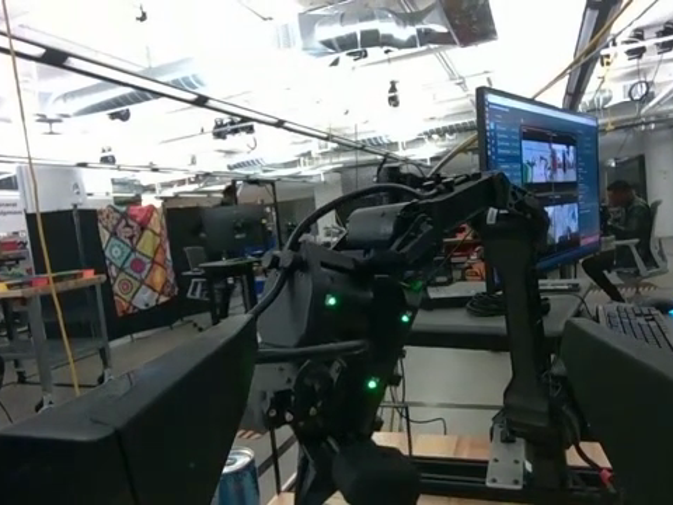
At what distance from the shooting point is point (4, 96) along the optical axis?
5.066m

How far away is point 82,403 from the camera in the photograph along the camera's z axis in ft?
0.220

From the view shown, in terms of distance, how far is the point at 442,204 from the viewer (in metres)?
0.404

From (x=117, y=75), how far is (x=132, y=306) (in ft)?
10.258

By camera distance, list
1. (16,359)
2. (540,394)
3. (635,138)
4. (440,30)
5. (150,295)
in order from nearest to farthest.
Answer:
1. (540,394)
2. (440,30)
3. (16,359)
4. (635,138)
5. (150,295)

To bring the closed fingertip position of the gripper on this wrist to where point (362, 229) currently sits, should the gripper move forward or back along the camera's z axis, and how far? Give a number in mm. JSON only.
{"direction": "forward", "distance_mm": 272}

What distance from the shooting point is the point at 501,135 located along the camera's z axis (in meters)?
0.943

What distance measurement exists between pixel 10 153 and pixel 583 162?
6.375 metres

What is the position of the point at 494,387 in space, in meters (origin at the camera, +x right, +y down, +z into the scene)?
(1.039, 0.891, 2.905)

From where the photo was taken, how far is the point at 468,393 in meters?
2.863

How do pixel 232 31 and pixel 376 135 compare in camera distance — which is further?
pixel 376 135

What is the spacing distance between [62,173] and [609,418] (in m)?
6.178

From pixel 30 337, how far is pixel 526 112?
4.298 metres

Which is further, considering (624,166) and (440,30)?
(624,166)

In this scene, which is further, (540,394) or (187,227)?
(187,227)

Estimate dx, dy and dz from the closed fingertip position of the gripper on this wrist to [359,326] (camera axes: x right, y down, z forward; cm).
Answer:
(-0.1, 3.4, 22.3)

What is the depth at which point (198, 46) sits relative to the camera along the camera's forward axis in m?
3.913

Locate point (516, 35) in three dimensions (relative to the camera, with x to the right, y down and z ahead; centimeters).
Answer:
(162.1, -194.8, 396.4)

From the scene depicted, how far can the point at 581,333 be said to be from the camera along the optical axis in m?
0.094

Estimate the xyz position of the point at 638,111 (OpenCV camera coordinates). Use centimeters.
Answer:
(336.8, -157.4, 479.8)

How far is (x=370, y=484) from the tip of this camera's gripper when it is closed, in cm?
23.1

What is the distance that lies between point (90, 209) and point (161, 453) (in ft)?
19.847

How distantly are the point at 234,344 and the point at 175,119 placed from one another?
5944mm

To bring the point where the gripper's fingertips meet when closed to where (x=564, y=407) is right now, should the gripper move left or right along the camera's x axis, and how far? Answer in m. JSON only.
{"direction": "right", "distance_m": 0.290}

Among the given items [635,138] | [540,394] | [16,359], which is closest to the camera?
[540,394]

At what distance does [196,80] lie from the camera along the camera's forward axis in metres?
4.243

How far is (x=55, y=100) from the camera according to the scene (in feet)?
15.555
